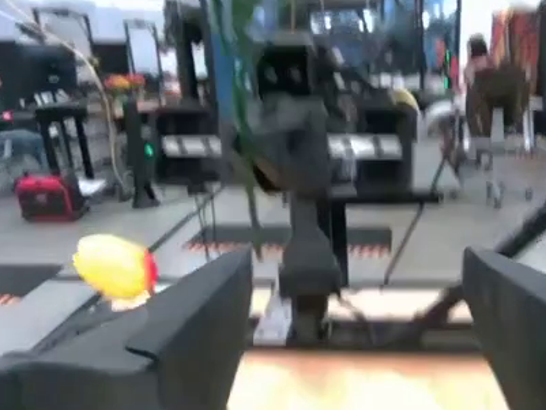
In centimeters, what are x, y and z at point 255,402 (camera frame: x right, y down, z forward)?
(-2.2, 25.7, 58.3)

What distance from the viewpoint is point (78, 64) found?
4.658 metres

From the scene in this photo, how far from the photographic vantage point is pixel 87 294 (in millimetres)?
2886

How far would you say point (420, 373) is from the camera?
589 mm

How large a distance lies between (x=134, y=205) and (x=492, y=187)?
341.6 cm

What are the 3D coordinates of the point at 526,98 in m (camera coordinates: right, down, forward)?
(2.144, -0.901, 3.499)

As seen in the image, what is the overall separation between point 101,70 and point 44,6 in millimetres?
892

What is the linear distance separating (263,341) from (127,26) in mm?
5149

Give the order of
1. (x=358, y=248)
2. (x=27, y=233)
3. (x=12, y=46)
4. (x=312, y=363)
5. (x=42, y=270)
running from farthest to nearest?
(x=12, y=46) > (x=27, y=233) > (x=42, y=270) > (x=358, y=248) > (x=312, y=363)

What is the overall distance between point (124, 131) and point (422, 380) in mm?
4667

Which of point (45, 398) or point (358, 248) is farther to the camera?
point (358, 248)

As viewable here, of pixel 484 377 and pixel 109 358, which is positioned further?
pixel 484 377

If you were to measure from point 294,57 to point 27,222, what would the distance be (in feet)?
15.439

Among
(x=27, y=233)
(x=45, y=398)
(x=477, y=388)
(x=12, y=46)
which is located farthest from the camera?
(x=12, y=46)

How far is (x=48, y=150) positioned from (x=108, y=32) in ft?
4.928

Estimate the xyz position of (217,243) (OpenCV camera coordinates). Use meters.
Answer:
(-0.413, 0.288, 3.421)

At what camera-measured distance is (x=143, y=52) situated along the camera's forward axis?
16.634 ft

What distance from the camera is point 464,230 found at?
308.7 cm

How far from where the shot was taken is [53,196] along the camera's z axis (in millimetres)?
4236

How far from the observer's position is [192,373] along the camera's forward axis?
0.074m

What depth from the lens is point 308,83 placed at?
0.320 m

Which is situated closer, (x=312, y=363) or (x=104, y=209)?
(x=312, y=363)

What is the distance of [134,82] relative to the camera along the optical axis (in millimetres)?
4785
